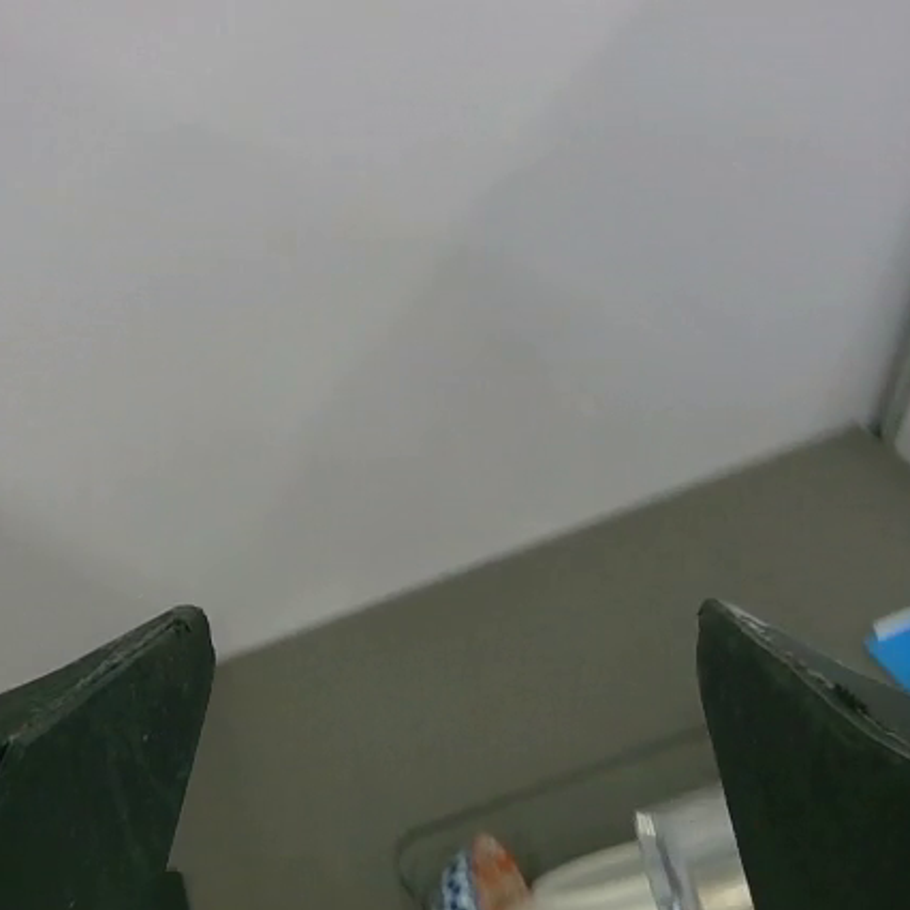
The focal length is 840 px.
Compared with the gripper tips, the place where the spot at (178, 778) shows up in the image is lower.
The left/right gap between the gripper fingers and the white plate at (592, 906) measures 89 mm right.
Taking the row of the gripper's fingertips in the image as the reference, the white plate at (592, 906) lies below it.
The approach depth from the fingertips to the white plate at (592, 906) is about 63 mm.
